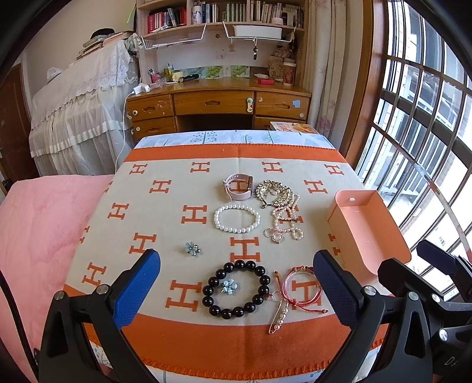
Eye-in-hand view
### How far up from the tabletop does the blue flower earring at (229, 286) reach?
Its top is 1.5 cm up.

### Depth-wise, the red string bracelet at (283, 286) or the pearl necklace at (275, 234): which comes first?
The red string bracelet is closer.

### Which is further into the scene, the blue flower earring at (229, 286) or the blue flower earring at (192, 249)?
The blue flower earring at (192, 249), by depth.

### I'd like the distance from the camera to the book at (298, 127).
I'd estimate 86.5 cm.

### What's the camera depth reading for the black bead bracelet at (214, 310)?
19.9 cm or so.

